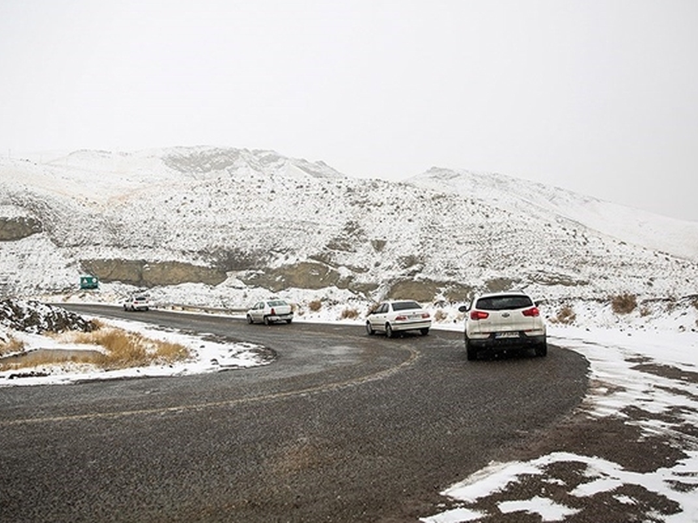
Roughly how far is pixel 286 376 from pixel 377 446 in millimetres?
5634

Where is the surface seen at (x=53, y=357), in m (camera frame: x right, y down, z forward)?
(-8.41, 2.74, 14.79)

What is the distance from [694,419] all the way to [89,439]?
7.51 m

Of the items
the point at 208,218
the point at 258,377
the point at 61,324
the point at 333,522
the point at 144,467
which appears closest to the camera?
the point at 333,522

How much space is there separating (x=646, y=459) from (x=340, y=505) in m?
3.19

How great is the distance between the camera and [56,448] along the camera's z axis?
567 centimetres

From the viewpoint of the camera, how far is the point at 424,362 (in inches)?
529

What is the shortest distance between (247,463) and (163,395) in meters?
4.28

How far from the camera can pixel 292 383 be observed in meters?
10.2

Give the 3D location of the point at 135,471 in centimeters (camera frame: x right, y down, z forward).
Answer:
(-202, 199, 495)

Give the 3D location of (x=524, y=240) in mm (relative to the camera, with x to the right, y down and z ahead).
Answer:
(19168, -2254, 58406)

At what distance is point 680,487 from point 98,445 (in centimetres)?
570

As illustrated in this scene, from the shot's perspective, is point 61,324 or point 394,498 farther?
point 61,324

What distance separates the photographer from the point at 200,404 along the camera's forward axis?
321 inches

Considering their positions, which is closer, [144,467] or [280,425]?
[144,467]

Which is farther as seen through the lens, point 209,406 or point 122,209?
point 122,209

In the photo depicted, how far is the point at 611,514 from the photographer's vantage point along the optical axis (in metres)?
3.97

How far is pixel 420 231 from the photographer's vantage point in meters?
62.0

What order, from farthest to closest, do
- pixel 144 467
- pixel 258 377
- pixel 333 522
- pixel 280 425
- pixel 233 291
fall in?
pixel 233 291 > pixel 258 377 > pixel 280 425 > pixel 144 467 > pixel 333 522

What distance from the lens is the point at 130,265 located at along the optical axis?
59.7 metres

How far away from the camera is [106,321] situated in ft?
96.3

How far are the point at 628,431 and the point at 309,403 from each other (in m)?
4.37

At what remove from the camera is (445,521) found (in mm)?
3855
